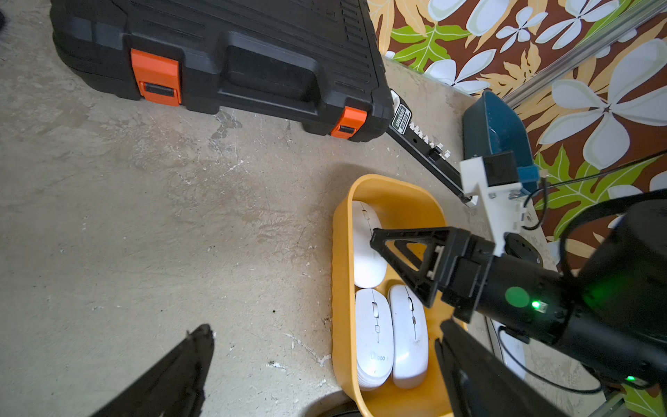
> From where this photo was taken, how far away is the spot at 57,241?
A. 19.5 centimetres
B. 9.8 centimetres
A.
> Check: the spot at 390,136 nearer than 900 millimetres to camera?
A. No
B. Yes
B.
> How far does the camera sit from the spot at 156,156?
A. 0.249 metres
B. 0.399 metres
A.
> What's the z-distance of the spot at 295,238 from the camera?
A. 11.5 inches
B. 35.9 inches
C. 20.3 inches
A.
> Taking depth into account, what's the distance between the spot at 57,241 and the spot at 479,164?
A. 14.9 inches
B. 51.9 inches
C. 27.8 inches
A.
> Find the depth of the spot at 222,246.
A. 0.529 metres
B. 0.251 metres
B.
